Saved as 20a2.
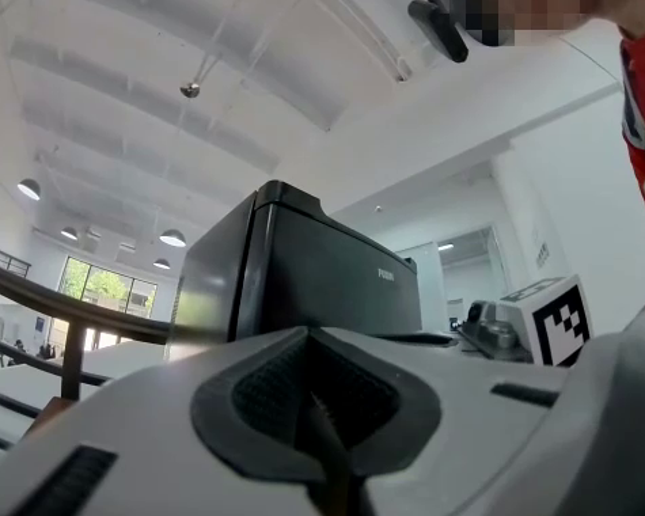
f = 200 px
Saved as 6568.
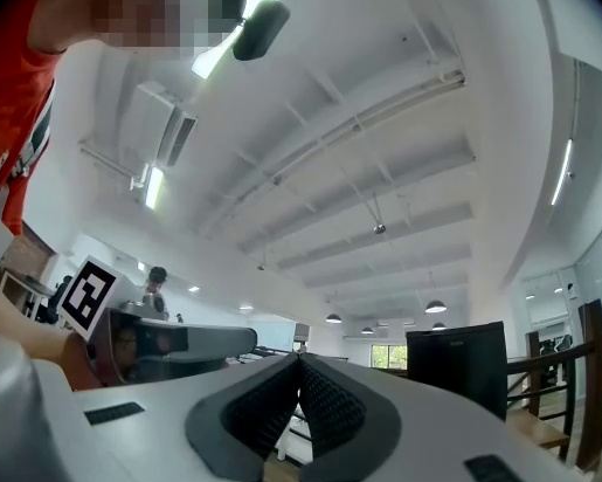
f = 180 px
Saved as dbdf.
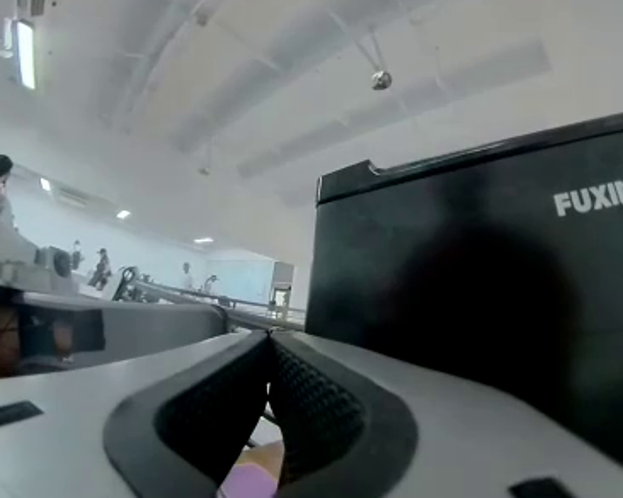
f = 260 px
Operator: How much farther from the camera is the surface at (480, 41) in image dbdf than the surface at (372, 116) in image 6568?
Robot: 0.28 meters
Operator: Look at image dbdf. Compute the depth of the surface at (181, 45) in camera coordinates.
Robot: 1.95 meters
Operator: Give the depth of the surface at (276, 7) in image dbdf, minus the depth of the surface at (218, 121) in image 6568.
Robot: -0.38 meters
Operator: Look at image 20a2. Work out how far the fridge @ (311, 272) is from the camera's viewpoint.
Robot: 0.21 meters
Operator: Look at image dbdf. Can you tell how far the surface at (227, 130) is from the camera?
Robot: 3.67 meters
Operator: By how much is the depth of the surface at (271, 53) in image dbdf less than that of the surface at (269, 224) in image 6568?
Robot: 1.81 meters
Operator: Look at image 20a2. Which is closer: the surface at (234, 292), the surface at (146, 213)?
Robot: the surface at (234, 292)
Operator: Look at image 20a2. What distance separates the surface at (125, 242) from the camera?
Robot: 4.98 meters
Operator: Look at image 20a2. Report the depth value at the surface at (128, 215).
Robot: 4.69 meters
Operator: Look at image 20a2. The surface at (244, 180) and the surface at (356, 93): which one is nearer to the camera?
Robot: the surface at (356, 93)
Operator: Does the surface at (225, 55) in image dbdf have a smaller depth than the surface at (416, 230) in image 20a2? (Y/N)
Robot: Y
